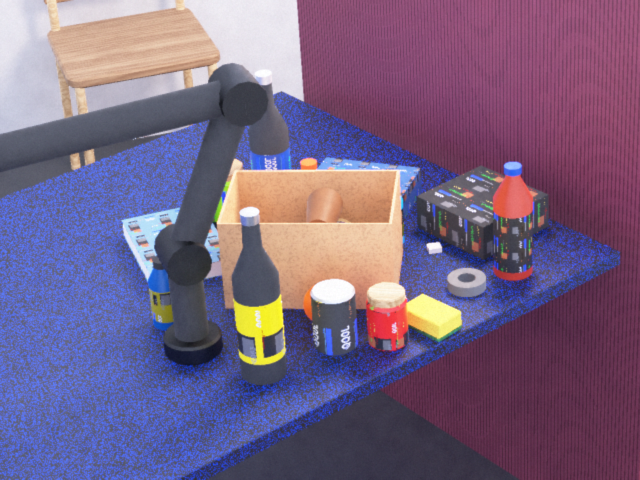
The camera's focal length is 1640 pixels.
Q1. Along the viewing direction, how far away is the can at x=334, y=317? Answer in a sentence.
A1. The camera is 2.69m from the can at x=334, y=317.

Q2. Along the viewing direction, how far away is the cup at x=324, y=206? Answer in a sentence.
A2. It's 2.88m away.

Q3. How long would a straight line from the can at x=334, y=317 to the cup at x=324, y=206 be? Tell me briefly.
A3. Estimated: 0.26m.

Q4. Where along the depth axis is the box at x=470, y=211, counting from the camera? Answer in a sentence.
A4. I'd say 3.00m.

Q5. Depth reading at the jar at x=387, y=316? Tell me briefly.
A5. 2.70m.

